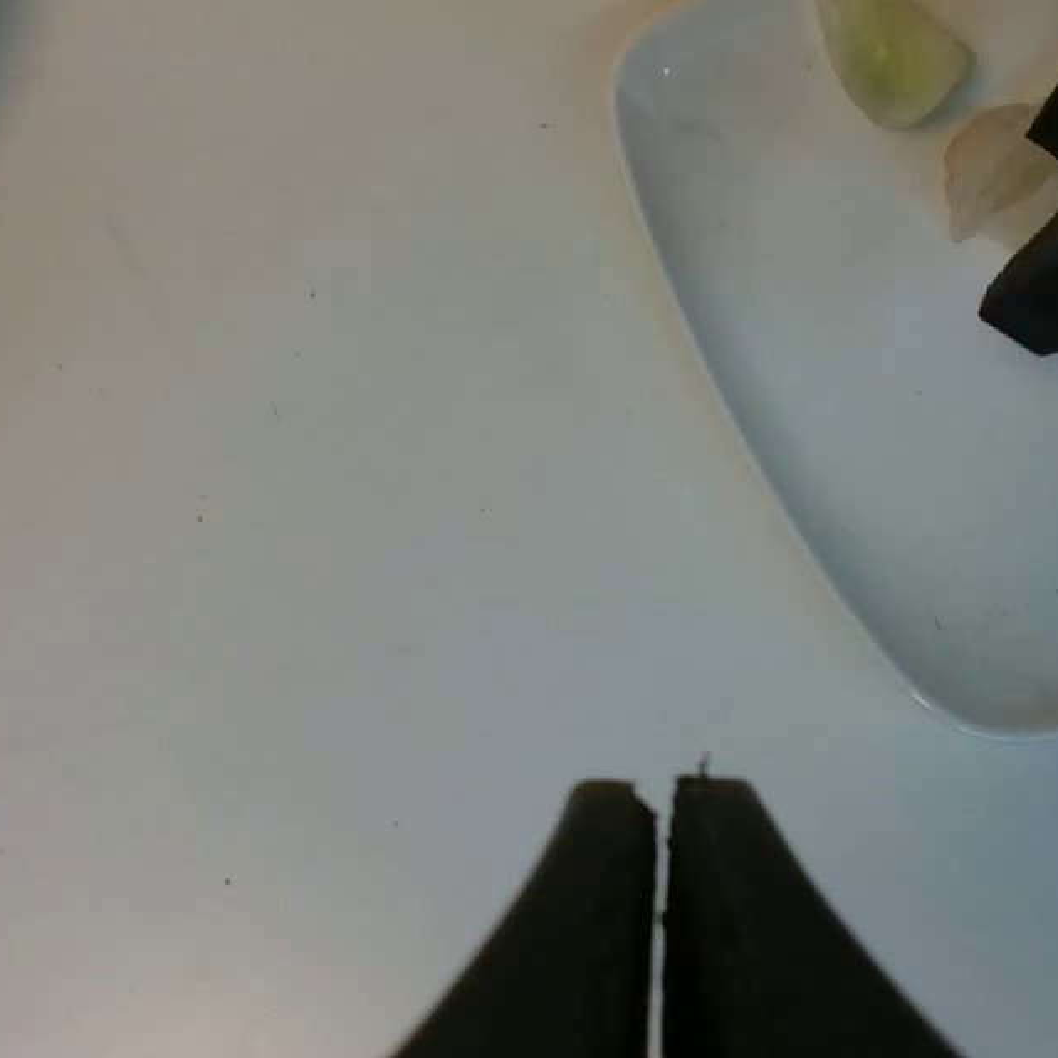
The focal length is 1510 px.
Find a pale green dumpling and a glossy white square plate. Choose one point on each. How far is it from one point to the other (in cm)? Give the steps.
Pale green dumpling: pixel (899, 61), depth ~ 43.6 cm
Glossy white square plate: pixel (988, 472), depth ~ 41.8 cm
Difference across the image ~ 12.1 cm
Depth difference = 43.6 - 41.8 = 1.8 cm
Straight-line distance = sqrt(difference across the image**2 + depth difference**2) = sqrt(12.1**2 + 1.8**2) = 12.2 cm
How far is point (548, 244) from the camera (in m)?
0.433
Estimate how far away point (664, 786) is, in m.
0.391
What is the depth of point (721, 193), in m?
0.436
